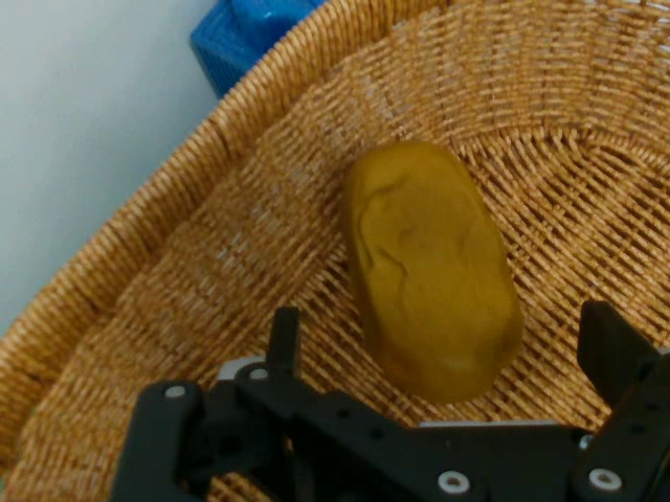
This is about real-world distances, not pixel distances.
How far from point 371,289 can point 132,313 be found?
84 millimetres

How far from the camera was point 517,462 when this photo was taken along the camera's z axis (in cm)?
10.7

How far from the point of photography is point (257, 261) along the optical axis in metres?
0.252

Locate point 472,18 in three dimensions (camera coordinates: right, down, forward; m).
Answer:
(0.052, -0.089, 0.244)

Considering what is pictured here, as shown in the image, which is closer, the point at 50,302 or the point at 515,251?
the point at 50,302

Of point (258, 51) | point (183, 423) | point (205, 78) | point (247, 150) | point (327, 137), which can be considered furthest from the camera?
point (205, 78)

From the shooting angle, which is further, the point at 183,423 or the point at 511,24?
the point at 511,24

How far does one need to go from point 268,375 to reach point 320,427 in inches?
1.09

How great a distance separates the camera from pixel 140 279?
0.705 feet

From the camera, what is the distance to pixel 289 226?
0.255 meters

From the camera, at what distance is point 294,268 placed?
0.846 ft

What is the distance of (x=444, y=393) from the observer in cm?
20.5

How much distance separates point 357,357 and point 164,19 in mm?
272

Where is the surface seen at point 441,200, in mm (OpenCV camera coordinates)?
(35, -17, 210)

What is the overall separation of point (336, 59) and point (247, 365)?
0.129 metres

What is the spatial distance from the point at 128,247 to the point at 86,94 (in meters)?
0.220

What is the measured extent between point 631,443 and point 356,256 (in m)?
0.119

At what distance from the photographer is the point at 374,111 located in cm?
25.6

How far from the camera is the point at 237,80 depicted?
16.82 inches

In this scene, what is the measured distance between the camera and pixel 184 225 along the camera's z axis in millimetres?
217

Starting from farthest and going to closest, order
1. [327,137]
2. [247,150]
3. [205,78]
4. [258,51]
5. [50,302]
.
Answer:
[205,78] > [258,51] > [327,137] > [247,150] > [50,302]

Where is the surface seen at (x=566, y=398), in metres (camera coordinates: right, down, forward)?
(0.086, 0.056, 0.239)
